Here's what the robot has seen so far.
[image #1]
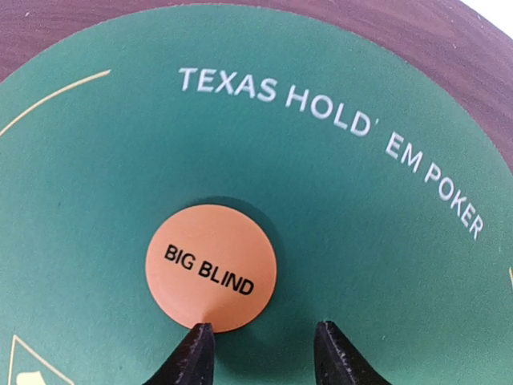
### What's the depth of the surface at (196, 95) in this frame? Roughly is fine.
About 107 mm.

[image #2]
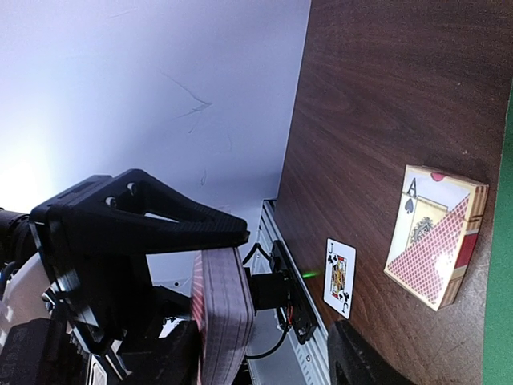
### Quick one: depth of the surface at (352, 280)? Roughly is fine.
About 286 mm.

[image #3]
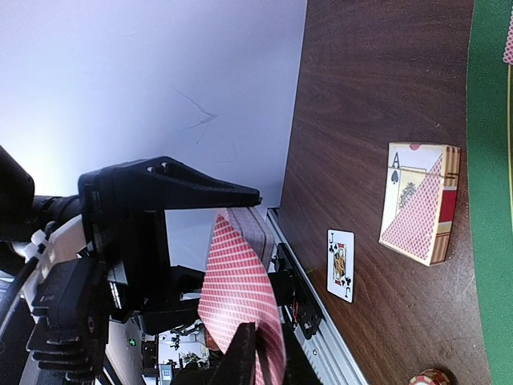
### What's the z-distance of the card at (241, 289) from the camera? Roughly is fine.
About 100 mm.

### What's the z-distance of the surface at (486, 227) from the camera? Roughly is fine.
About 140 mm.

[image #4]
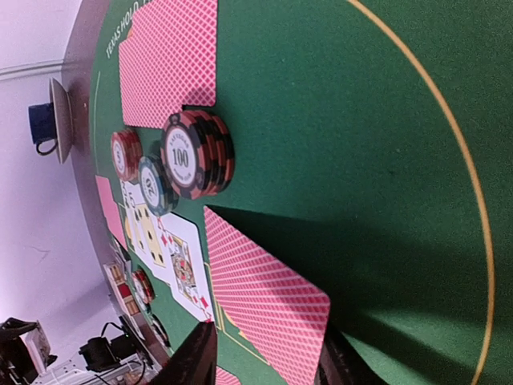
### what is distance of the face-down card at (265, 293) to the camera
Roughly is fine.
About 109 mm.

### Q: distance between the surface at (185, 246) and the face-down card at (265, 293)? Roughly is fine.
About 77 mm.

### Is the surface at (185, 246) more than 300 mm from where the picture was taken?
No.

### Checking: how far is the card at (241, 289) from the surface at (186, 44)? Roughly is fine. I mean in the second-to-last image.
About 485 mm.

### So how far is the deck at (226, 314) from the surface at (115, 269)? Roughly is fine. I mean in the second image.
About 90 mm.

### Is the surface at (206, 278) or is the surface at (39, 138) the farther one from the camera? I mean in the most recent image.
The surface at (39, 138).

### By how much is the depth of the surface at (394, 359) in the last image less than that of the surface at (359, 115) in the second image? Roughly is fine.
196 mm.

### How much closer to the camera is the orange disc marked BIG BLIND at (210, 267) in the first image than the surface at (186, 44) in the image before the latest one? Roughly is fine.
353 mm.

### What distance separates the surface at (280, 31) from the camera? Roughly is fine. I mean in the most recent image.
About 79 mm.

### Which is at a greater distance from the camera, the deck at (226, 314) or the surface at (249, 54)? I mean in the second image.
The surface at (249, 54).

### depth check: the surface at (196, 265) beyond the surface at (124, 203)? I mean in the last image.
No.

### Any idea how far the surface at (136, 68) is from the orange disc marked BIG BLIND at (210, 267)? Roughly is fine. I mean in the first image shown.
About 93 mm.

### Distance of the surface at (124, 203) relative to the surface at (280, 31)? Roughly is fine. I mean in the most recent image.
About 235 mm.

